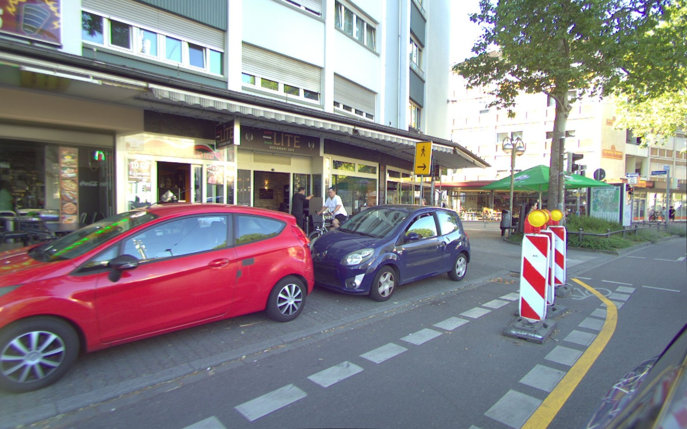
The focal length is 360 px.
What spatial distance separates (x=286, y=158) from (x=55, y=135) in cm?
615

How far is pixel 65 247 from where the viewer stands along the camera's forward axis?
11.0 feet

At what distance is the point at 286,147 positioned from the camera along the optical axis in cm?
1111

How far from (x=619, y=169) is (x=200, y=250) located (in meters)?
38.2

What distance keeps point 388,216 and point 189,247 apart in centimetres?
343

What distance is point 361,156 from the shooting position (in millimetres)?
13955

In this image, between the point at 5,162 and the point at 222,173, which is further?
the point at 5,162

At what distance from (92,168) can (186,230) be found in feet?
20.1

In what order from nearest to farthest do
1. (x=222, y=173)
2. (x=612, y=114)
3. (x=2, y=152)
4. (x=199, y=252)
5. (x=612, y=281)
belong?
(x=199, y=252), (x=612, y=281), (x=222, y=173), (x=2, y=152), (x=612, y=114)

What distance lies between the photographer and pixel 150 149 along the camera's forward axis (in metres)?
8.65

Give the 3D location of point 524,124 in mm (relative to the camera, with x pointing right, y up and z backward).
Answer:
(17095, 7650, -32715)

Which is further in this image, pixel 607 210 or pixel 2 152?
pixel 607 210

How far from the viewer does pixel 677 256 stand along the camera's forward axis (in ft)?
33.9

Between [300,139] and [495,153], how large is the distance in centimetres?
2795

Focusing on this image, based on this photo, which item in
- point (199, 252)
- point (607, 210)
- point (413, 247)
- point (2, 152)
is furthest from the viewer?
point (607, 210)

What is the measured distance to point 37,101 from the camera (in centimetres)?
722

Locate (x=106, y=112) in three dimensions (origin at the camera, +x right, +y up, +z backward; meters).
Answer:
(-5.21, 2.11, -7.98)

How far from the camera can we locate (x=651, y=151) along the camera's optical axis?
112ft

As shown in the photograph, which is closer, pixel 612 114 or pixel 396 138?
pixel 396 138

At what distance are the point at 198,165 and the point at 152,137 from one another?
1273 mm

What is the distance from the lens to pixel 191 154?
30.4 ft

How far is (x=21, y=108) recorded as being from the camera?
7043 millimetres

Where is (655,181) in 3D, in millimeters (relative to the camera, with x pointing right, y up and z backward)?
(26635, 2325, -29900)
